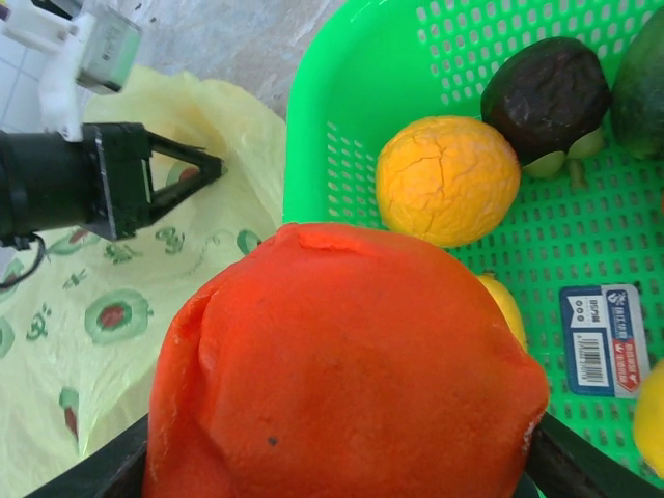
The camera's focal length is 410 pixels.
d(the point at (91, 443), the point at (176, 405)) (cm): 20.9
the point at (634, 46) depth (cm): 18.5
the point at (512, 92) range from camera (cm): 19.8
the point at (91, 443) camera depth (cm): 22.4
